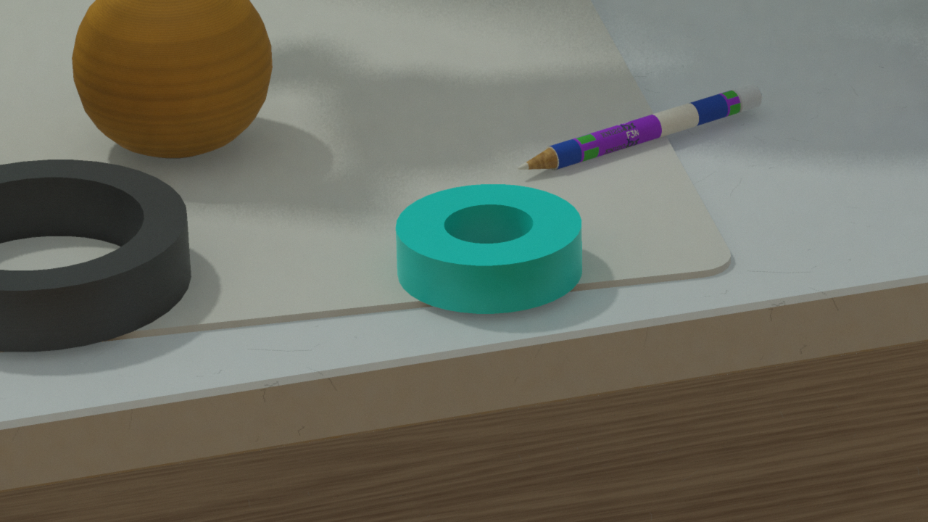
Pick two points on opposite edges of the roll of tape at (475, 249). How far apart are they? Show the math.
Physical span ≈ 6.6 cm
Endpoints: (396, 249), (581, 249)
Span in pixels = 581 − 396 = 185 px
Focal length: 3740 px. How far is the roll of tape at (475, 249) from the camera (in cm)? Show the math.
Depth = focal length × physical span ÷ span in pixels = 3740 × 6.6 ÷ 185 = 133.4 cm
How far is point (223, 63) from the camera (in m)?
1.40
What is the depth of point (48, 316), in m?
1.29
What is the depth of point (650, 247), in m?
1.36
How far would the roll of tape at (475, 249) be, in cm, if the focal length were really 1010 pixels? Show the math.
Depth = focal length × physical span ÷ span in pixels = 1010 × 6.6 ÷ 185 = 36.0 cm
